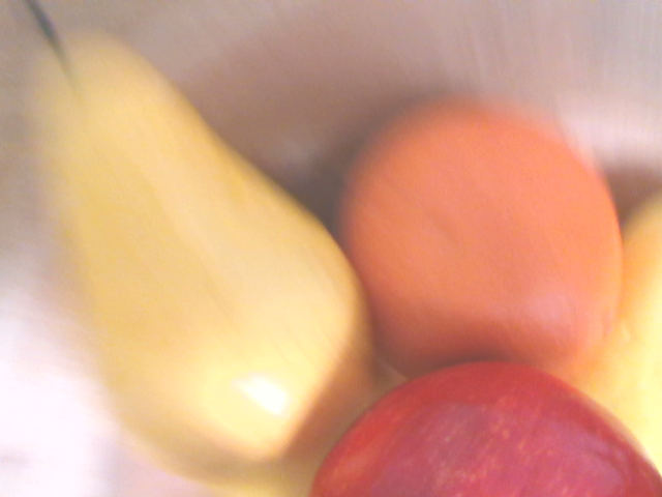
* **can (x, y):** not in frame
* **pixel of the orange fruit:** (476, 238)
